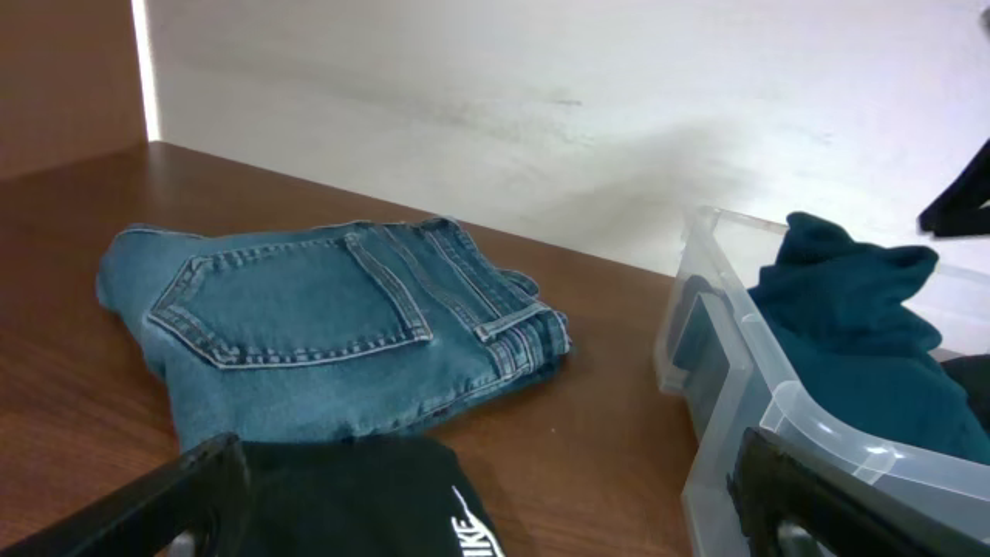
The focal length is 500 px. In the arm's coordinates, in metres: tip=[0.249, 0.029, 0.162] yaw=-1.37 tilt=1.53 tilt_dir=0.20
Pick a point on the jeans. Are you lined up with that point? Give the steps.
Jeans: at (328, 333)
Where the gripper would land if lowered straight down: below the picture
Offset right in the picture ~ -0.081 m
Offset up in the picture ~ 0.188 m
Picture right, in the arm's axes = (cos(yaw), sin(yaw)) = (cos(-1.37), sin(-1.37)) = (0.199, -0.980)
Picture up, in the arm's axes = (-sin(yaw), cos(yaw)) = (0.980, 0.199)
Move = offset right * picture right + offset up * picture up = -0.081 * (0.199, -0.980) + 0.188 * (0.980, 0.199) = (0.168, 0.117) m
New position = tip + move = (0.249, 0.029) + (0.168, 0.117) = (0.417, 0.146) m
Distance to move = sqrt(0.168**2 + 0.117**2) = 0.205 m
Lined up (within 0.02 m)? 0.205 >= 0.02, so no
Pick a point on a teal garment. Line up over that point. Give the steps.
Teal garment: at (837, 285)
Where the gripper would land if lowered straight down: below the picture
Offset right in the picture ~ 0.218 m
Offset up in the picture ~ 0.200 m
Picture right, in the arm's axes = (cos(yaw), sin(yaw)) = (cos(-1.37), sin(-1.37)) = (0.199, -0.980)
Picture up, in the arm's axes = (-sin(yaw), cos(yaw)) = (0.980, 0.199)
Move = offset right * picture right + offset up * picture up = 0.218 * (0.199, -0.980) + 0.200 * (0.980, 0.199) = (0.239, -0.174) m
New position = tip + move = (0.249, 0.029) + (0.239, -0.174) = (0.488, -0.145) m
Distance to move = sqrt(0.239**2 + (-0.174)**2) = 0.296 m
Already lined up (within 0.02 m)? 0.296 >= 0.02, so no
